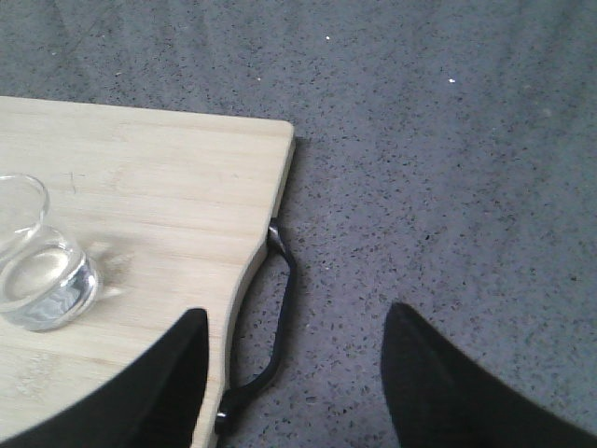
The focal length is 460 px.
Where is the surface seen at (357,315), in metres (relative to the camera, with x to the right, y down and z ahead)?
(0.029, 0.052, 0.236)

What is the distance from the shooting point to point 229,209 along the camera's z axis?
0.854ft

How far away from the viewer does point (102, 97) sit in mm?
364

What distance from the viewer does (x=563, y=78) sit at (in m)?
0.359

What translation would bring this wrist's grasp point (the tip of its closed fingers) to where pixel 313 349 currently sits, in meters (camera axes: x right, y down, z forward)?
(0.005, 0.035, 0.107)

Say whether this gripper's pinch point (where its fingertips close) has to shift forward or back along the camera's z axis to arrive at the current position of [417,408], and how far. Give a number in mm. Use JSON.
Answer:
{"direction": "back", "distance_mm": 27}

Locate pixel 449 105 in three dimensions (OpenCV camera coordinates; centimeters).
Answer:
(11.0, -8.1, 34.2)

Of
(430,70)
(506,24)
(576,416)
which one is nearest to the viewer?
(576,416)

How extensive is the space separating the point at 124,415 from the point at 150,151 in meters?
0.247

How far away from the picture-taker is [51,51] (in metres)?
0.410

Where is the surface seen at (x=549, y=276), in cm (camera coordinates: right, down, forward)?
(13.3, 3.3, 24.7)

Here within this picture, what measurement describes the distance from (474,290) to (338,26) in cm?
28.4

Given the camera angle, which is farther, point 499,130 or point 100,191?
point 499,130

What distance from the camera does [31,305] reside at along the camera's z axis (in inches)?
7.75

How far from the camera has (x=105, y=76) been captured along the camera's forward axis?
0.383 m

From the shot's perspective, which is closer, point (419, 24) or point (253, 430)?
point (253, 430)

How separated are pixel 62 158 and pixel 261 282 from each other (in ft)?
0.512

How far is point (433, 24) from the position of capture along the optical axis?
41.8 centimetres

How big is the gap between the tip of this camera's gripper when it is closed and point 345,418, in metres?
0.106

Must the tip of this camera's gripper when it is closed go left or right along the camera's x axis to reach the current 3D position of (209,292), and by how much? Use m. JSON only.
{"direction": "left", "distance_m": 0.046}

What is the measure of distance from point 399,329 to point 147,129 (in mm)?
257

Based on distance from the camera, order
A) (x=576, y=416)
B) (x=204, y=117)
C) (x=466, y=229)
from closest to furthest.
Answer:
(x=576, y=416) → (x=466, y=229) → (x=204, y=117)

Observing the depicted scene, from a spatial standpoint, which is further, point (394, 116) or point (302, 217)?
point (394, 116)

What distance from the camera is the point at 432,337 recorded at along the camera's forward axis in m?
0.095

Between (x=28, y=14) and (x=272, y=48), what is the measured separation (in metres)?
0.256

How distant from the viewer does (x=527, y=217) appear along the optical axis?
27.3cm

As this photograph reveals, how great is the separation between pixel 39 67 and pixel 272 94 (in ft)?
0.678
